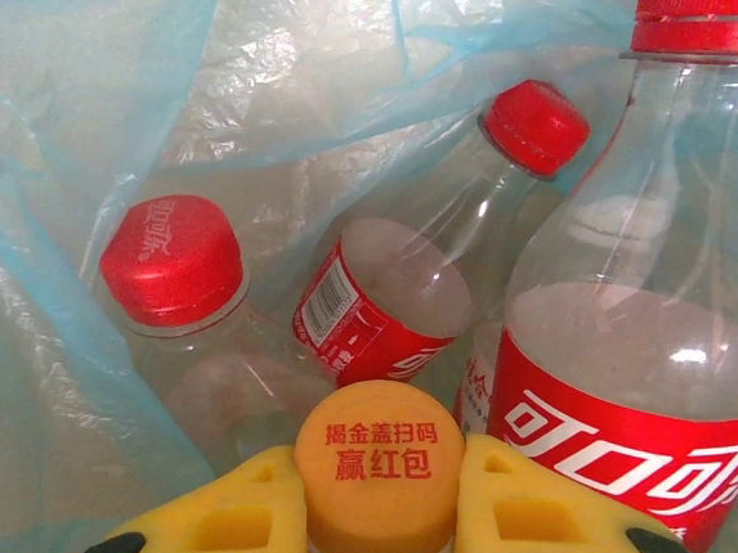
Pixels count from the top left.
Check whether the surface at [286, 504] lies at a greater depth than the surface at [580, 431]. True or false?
false

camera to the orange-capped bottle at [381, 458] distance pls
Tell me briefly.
Approximately 7.6 cm.

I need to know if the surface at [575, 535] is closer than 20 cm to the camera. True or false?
true

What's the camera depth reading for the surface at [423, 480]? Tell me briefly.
Maybe 7.6 cm.

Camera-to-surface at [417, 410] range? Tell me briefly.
Somewhere near 8.3 cm.

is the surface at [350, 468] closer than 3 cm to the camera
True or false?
false

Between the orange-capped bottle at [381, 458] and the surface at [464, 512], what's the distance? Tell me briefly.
Approximately 1.5 cm.

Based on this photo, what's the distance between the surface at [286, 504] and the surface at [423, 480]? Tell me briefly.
It's about 2.1 cm.

